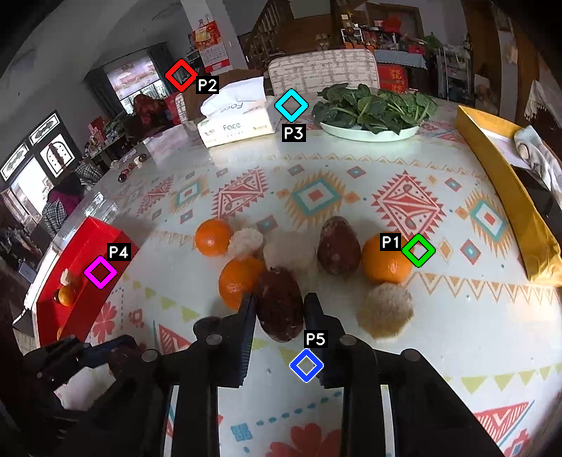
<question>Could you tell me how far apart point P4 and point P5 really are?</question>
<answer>238 mm</answer>
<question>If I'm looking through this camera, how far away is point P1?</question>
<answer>137 mm</answer>
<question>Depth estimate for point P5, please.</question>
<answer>113 mm</answer>
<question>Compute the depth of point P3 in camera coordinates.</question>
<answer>427 mm</answer>
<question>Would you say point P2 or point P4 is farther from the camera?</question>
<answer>point P2</answer>
